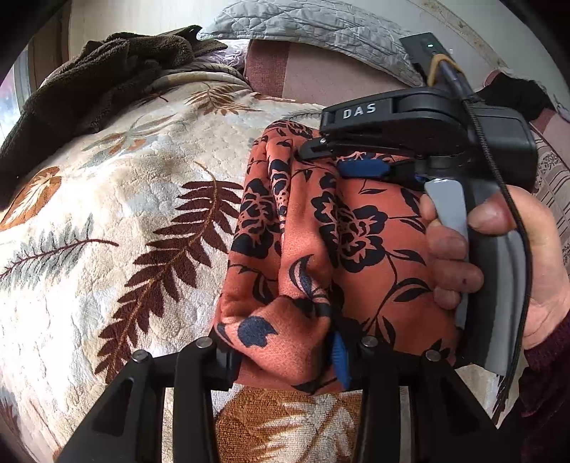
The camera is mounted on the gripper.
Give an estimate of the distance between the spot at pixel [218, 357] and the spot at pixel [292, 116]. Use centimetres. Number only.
39
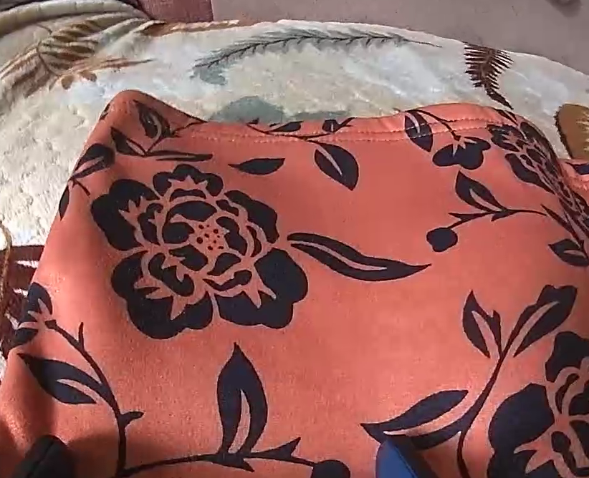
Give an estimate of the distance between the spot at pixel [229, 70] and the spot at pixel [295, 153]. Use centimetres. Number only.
15
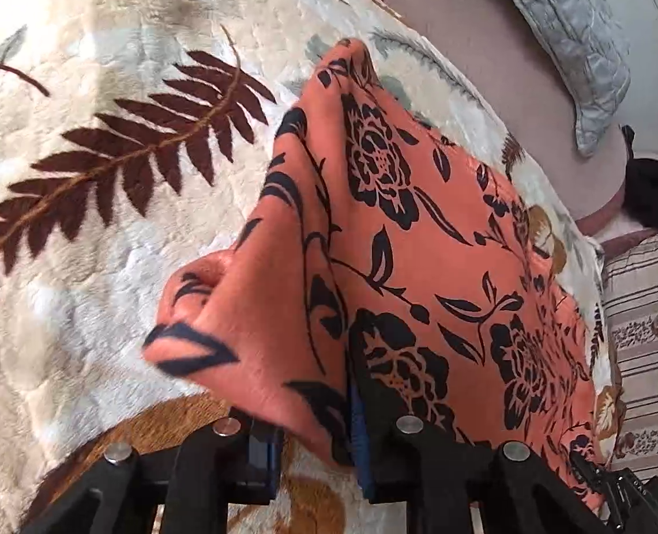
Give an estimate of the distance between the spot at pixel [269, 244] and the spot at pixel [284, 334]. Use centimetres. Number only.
3
